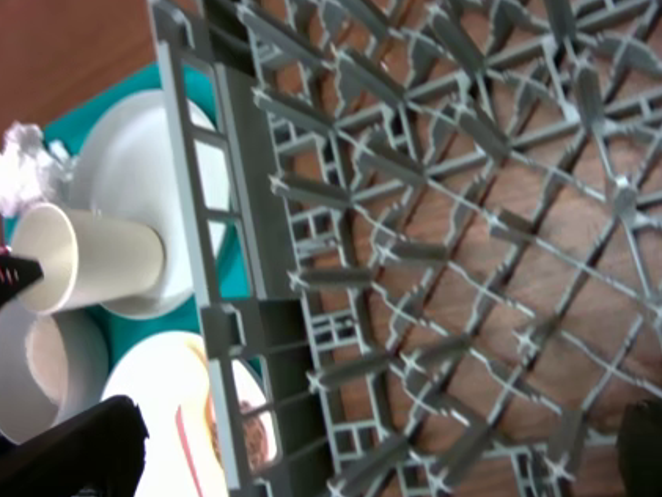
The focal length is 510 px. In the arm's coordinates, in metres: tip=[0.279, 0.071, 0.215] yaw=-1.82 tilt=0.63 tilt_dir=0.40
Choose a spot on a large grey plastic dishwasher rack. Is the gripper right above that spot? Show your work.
Large grey plastic dishwasher rack: at (331, 485)
Going straight down, the gripper lands at: (533, 323)
Error right in the image ≈ -0.083 m
Error up in the image ≈ -0.073 m
Image right, in the arm's axes = (cos(yaw), sin(yaw)) = (cos(-1.82), sin(-1.82)) = (-0.247, -0.969)
Image up, in the arm's axes = (-sin(yaw), cos(yaw)) = (0.969, -0.247)
Move = error right × image right + error up × image up = -0.083 × (-0.247, -0.969) + (-0.073) × (0.969, -0.247) = (-0.050, 0.098) m
Goal = tip + move = (0.279, 0.071) + (-0.050, 0.098) = (0.229, 0.169) m
Length of the move = √((-0.050)² + 0.098²) = 0.110 m
Lined up (within 0.02 m)? 0.110 ≥ 0.02, so no
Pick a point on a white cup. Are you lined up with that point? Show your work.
White cup: at (96, 250)
Going straight down, the gripper lands at: (533, 323)
Error right in the image ≈ -0.284 m
Error up in the image ≈ 0.041 m
Image right, in the arm's axes = (cos(yaw), sin(yaw)) = (cos(-1.82), sin(-1.82)) = (-0.247, -0.969)
Image up, in the arm's axes = (-sin(yaw), cos(yaw)) = (0.969, -0.247)
Move = error right × image right + error up × image up = -0.284 × (-0.247, -0.969) + 0.041 × (0.969, -0.247) = (0.110, 0.265) m
Goal = tip + move = (0.279, 0.071) + (0.110, 0.265) = (0.389, 0.336) m
Length of the move = √(0.110² + 0.265²) = 0.287 m
Lined up (within 0.02 m)? 0.287 ≥ 0.02, so no
